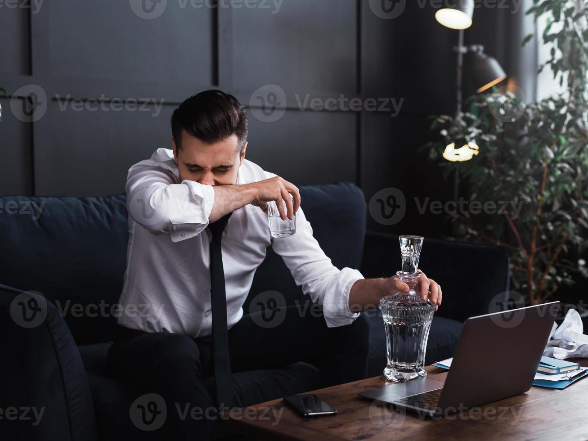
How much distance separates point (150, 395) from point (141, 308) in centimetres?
27

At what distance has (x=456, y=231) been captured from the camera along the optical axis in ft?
11.2

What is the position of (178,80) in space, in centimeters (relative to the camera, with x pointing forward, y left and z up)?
(282, 46, 56)

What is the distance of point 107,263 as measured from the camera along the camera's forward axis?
7.09ft

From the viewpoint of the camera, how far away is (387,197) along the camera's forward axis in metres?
3.71

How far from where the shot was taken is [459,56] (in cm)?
371

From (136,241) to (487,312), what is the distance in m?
1.27

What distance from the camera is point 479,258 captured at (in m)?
2.52

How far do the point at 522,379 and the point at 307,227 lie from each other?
79 cm

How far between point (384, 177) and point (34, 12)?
1.93 metres

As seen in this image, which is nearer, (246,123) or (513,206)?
(246,123)

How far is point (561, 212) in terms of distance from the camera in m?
3.16

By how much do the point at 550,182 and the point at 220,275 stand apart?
6.72ft

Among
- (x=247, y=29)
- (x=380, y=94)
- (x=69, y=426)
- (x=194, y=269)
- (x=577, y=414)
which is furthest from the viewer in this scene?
(x=380, y=94)

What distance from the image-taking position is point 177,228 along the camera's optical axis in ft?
5.34

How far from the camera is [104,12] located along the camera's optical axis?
102 inches

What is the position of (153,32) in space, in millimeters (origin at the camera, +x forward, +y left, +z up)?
(2730, 546, 728)

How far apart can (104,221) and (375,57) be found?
1888 millimetres

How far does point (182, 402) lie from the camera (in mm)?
1525

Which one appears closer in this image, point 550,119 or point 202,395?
point 202,395

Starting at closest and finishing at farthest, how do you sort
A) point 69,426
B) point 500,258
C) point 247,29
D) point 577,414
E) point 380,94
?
point 577,414 < point 69,426 < point 500,258 < point 247,29 < point 380,94

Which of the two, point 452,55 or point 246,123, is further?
point 452,55

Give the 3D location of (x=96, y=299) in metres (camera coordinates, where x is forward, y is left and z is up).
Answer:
(2.14, 0.60, -0.24)
